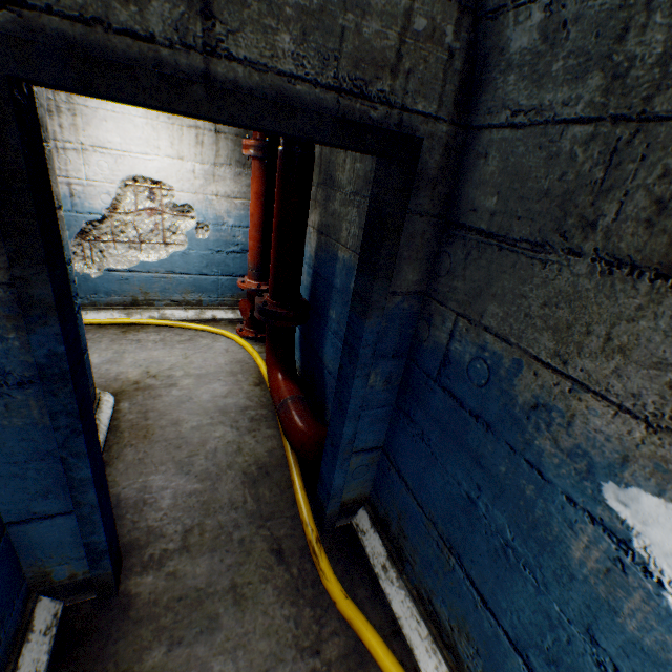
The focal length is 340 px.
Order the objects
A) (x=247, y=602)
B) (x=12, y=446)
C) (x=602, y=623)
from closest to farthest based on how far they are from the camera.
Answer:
1. (x=602, y=623)
2. (x=12, y=446)
3. (x=247, y=602)

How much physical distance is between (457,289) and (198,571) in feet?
6.49

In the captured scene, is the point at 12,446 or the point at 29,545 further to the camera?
the point at 29,545

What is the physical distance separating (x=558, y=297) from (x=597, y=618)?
921mm

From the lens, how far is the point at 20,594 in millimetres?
1395

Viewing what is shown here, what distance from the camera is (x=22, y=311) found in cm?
99

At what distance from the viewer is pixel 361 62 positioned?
1061mm

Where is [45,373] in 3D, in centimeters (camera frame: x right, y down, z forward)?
(-94, 12, 109)

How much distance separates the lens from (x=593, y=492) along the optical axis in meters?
0.95

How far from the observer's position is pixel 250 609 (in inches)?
67.1

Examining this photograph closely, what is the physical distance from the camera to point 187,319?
4.48m

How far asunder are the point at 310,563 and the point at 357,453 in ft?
2.31

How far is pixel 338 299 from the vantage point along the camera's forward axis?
2.47 meters

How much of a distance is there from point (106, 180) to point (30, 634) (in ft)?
12.5

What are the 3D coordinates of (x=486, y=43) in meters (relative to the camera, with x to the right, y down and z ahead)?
(0.51, -0.99, 1.13)

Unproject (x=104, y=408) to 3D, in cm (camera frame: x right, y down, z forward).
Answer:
(-185, 58, 268)

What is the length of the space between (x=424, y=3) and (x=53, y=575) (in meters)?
2.65

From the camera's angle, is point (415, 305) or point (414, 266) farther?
point (415, 305)

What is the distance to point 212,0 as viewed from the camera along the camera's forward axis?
2.86 ft

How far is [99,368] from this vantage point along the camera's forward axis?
130 inches

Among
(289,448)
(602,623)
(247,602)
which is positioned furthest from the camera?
(289,448)

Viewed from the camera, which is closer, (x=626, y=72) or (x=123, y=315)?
(x=626, y=72)

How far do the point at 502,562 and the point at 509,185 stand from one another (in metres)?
1.35
